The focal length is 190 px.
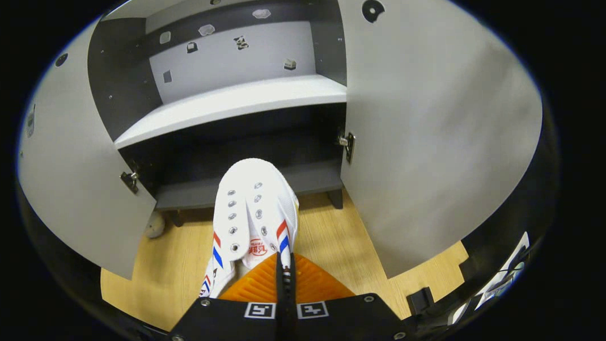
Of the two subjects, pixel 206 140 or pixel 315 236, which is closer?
pixel 315 236

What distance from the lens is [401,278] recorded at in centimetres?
31.0

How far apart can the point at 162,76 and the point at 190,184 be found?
1.326 feet

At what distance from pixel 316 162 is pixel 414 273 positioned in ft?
1.396

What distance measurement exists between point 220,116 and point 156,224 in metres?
0.428

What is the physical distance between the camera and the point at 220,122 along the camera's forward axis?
1.763 feet

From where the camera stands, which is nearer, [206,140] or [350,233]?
[350,233]

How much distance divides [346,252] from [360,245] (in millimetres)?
44

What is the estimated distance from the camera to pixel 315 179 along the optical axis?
41.8 centimetres

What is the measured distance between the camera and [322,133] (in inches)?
22.86

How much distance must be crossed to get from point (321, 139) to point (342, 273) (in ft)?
1.403

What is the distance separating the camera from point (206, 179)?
1.405ft

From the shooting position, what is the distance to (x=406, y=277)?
30.8 centimetres

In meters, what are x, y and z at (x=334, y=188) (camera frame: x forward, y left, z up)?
(0.405, -0.073, -0.047)

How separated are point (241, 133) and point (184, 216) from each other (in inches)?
14.82

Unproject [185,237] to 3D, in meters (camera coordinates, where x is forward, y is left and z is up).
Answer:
(0.412, 0.342, -0.227)

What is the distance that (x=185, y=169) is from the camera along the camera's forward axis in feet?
1.529

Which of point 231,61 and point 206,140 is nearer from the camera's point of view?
point 231,61

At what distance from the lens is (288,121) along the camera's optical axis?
598mm

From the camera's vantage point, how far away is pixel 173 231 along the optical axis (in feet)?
1.389

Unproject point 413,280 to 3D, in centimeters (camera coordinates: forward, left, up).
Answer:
(29.5, -28.1, -29.7)
